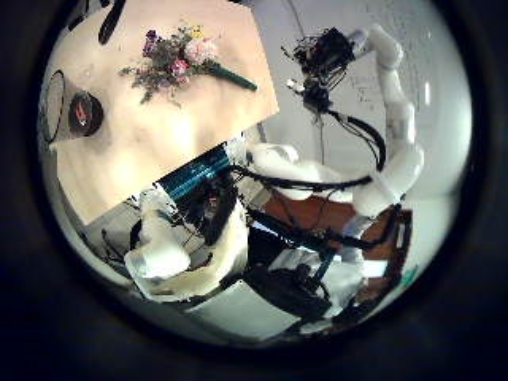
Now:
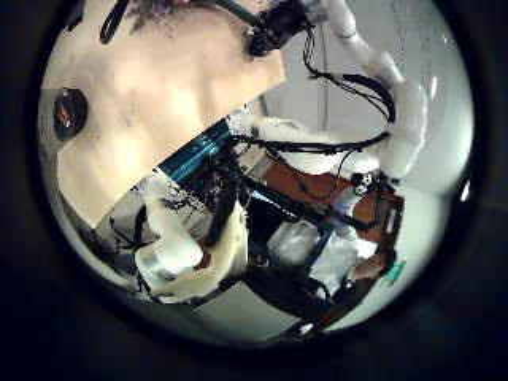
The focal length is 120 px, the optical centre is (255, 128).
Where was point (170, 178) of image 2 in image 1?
[168, 195]
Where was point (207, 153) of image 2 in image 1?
[204, 176]
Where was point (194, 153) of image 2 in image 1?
[192, 174]
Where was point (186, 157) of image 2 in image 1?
[185, 178]
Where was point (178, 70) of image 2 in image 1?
[185, 98]
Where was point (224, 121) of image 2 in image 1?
[222, 146]
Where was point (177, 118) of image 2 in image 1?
[180, 139]
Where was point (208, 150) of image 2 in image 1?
[206, 173]
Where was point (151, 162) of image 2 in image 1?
[152, 175]
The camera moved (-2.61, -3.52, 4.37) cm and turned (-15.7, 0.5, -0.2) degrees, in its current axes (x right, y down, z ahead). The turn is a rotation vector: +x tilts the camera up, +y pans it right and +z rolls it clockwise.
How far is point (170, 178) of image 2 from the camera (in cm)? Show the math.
In image 1: (168, 195)
Lens distortion: too large to triangulate
Depth by eye ≈ 37.7 cm
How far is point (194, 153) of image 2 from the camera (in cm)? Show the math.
In image 1: (192, 174)
Lens distortion: too large to triangulate
Depth by eye ≈ 44.4 cm
